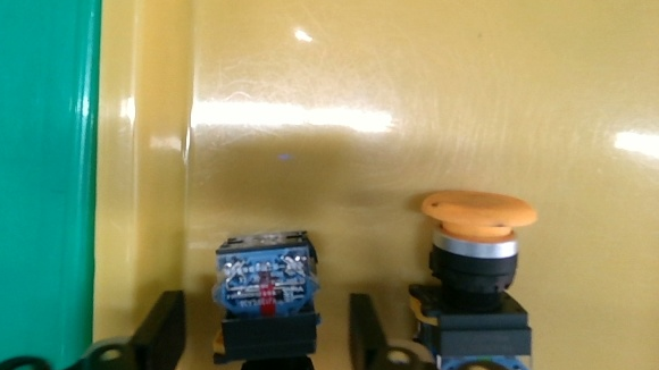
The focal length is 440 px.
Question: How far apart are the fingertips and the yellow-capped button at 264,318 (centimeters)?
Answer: 1.7cm

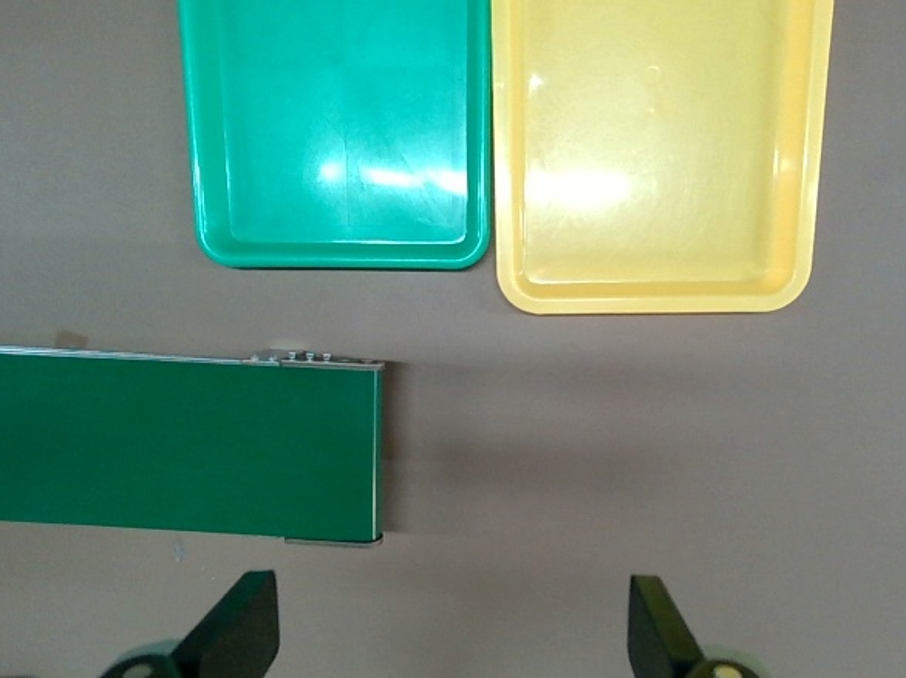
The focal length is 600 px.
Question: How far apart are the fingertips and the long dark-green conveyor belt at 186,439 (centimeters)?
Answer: 41.6cm

